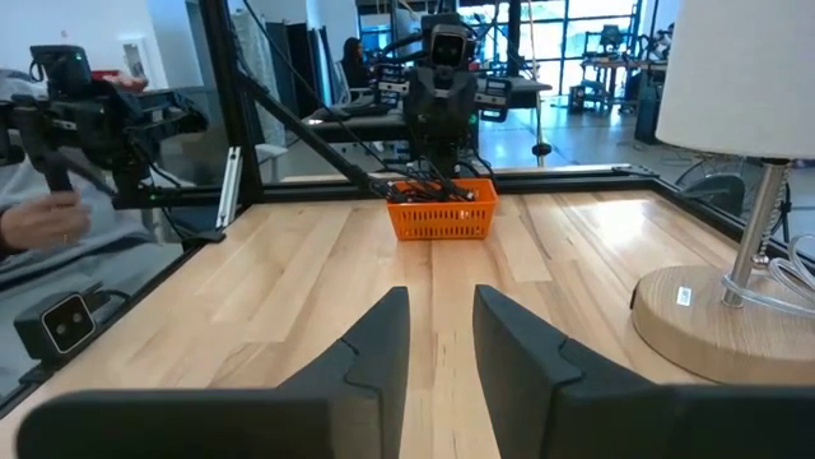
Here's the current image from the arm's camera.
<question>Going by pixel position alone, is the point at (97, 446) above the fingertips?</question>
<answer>No</answer>
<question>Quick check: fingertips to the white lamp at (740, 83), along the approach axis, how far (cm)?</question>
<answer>16.5 centimetres</answer>
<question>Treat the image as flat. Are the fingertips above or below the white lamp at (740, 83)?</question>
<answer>Below</answer>
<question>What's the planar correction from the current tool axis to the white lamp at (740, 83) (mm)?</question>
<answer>Right: 191 millimetres, up: 53 millimetres</answer>
